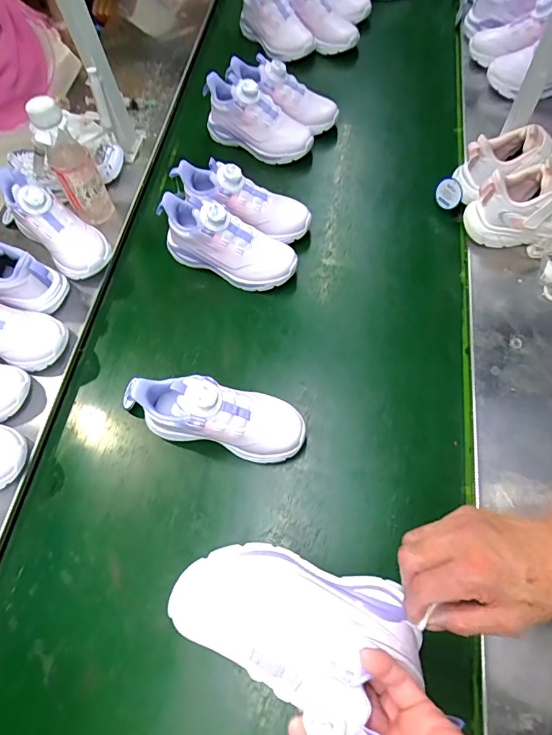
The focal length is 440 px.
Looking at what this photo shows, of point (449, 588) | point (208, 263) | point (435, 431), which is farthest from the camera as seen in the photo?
point (208, 263)

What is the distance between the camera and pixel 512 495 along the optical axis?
515 millimetres

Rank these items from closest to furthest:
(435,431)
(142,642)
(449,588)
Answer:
(449,588) < (142,642) < (435,431)

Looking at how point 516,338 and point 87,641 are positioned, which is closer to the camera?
point 87,641

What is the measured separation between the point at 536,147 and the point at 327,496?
565mm

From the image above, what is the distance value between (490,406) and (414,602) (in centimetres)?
31.6

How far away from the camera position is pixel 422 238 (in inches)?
29.62

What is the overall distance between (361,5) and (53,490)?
119.3 centimetres

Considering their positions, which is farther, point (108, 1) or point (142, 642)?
point (108, 1)

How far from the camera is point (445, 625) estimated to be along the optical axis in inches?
13.52

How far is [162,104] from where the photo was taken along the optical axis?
929mm

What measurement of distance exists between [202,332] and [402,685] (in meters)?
0.52

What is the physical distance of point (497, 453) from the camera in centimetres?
54.6

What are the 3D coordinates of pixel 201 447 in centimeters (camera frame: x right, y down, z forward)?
(-10.2, 10.9, 60.1)

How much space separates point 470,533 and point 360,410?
28.2 cm

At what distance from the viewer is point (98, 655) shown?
49.7 centimetres

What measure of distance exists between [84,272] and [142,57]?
668mm

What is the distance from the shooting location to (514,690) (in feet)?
1.47

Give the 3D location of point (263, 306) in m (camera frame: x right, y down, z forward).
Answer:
(-0.020, -0.099, 0.712)

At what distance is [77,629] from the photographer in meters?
0.51

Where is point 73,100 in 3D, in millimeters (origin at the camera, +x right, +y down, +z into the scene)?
(-428, -565, 927)

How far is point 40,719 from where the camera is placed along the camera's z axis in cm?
47.5

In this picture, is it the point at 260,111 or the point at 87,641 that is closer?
the point at 87,641
